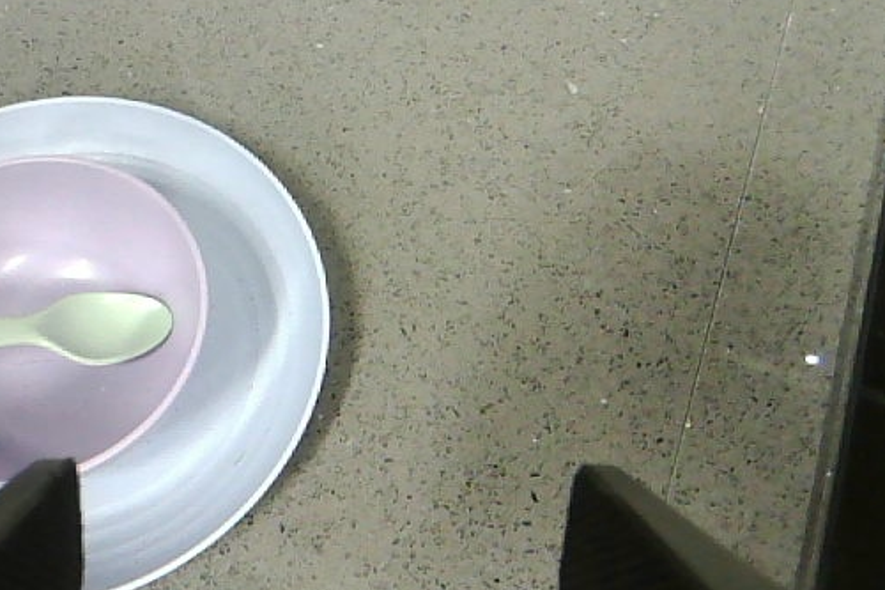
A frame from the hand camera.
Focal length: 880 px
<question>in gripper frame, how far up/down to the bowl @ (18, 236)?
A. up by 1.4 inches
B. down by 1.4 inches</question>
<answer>B</answer>
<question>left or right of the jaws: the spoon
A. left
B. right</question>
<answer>A</answer>
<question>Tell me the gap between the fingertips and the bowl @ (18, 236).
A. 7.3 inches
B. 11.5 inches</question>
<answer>B</answer>
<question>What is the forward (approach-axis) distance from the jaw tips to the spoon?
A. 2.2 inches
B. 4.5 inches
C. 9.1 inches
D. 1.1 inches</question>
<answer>C</answer>
